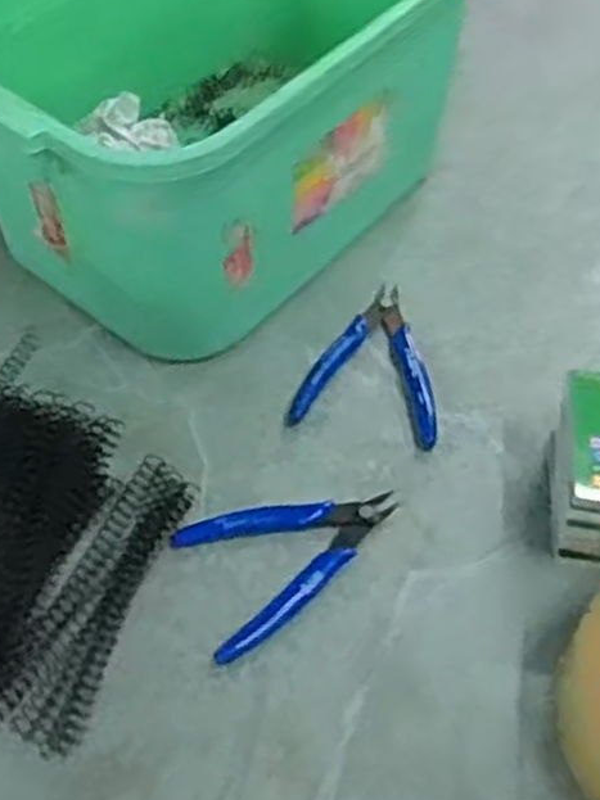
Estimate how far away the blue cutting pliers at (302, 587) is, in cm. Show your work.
Edges: (212, 662), (393, 496)
Real span across the line of sight ≈ 13.1 cm
Apparent span = sqrt((393 - 212)^2 + (662 - 496)^2) = 246 px
Focal length ≈ 970 px
Depth = focal length * real span / apparent span = 970 * 13.1 / 246 = 51.7 cm
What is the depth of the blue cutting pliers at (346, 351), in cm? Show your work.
Edges: (396, 288), (289, 428)
Real span across the line of sight ≈ 11.0 cm
Apparent span = sqrt((396 - 289)^2 + (428 - 288)^2) = 176 px
Depth = focal length * real span / apparent span = 970 * 11.0 / 176 = 60.6 cm
